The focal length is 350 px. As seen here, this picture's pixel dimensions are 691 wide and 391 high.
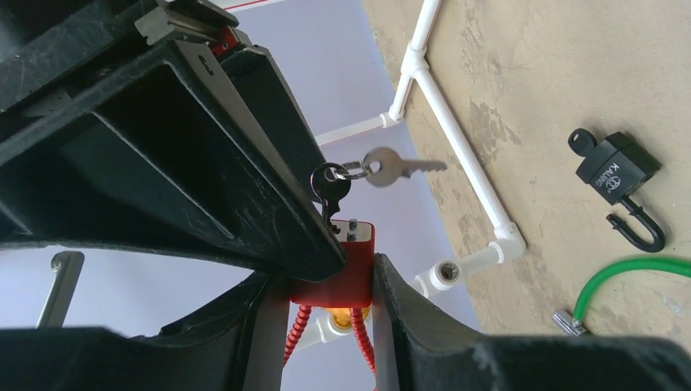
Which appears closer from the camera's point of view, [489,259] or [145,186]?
[145,186]

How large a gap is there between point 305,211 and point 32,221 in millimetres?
71

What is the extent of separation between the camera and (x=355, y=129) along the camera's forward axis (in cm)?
77.7

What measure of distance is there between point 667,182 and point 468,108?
0.967 ft

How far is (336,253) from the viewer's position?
111mm

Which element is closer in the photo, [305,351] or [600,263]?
[600,263]

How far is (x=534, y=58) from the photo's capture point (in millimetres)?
397

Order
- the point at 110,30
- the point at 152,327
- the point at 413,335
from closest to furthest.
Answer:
the point at 413,335, the point at 110,30, the point at 152,327

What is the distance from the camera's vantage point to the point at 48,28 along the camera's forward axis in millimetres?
99

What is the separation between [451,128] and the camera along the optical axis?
1.889 feet

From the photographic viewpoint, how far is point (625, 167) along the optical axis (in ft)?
1.015

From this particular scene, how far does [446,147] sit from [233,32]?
572 mm

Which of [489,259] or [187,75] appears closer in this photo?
[187,75]

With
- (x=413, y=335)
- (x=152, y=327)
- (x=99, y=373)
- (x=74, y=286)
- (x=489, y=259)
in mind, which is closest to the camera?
(x=99, y=373)

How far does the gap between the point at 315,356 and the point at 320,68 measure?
0.650 metres

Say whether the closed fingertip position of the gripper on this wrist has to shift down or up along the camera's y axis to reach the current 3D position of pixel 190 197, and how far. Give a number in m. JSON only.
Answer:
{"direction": "up", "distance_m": 0.025}

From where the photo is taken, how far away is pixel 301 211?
0.336ft

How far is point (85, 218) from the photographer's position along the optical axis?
9.8 centimetres

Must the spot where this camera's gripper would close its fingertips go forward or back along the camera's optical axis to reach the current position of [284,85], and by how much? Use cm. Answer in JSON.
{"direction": "forward", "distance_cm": 2.1}

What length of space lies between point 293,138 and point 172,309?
66.6cm

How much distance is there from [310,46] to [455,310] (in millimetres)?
707

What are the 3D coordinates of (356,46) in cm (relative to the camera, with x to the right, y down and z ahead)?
(1.3, -37.2, 85.0)

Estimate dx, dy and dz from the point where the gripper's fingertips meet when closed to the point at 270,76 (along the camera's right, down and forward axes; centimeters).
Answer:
(-3.0, -8.1, 1.6)

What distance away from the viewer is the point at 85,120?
3.20 inches

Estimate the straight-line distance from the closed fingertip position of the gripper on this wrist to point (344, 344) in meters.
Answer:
0.676

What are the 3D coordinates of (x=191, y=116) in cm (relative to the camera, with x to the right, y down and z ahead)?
(-4.1, -2.1, 8.9)

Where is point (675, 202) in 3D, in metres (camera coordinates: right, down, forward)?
(0.284, 0.003, 0.303)
